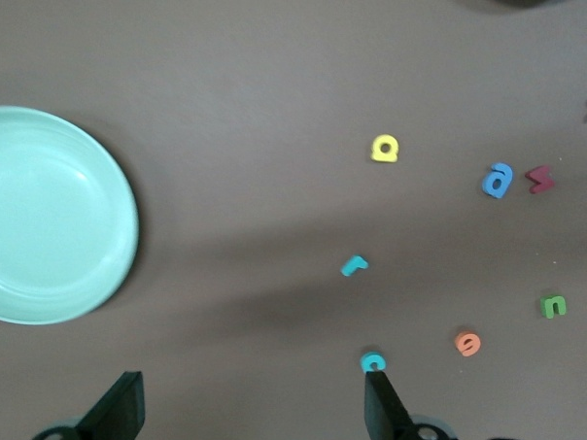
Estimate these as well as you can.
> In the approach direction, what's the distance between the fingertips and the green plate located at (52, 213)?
The remaining forward travel before the fingers are even with the green plate located at (52, 213) is 19.8 cm.
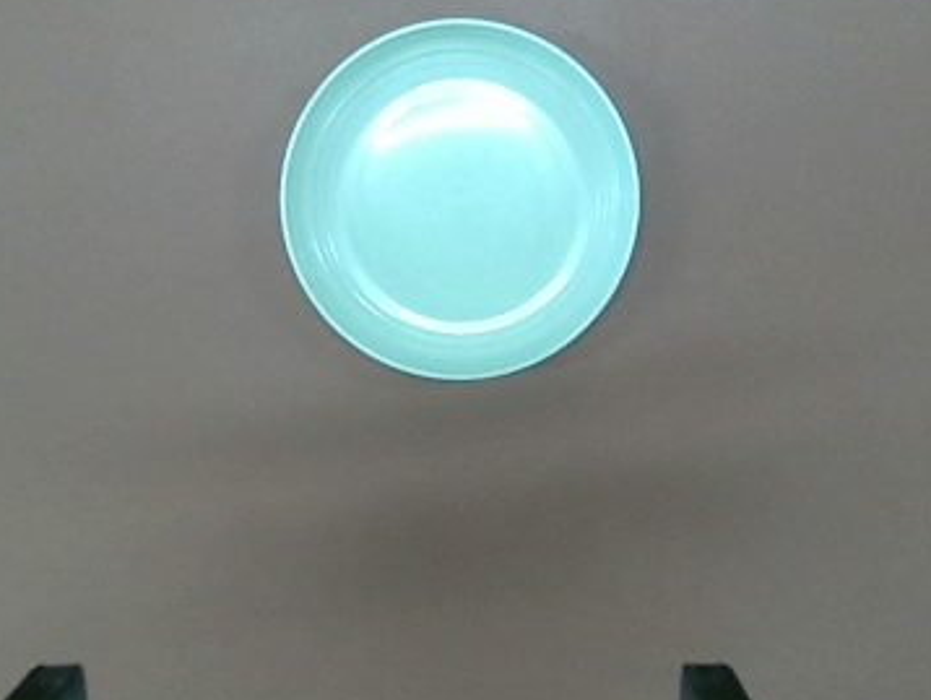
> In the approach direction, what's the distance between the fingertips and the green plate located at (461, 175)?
The remaining forward travel before the fingers are even with the green plate located at (461, 175) is 41.4 cm.
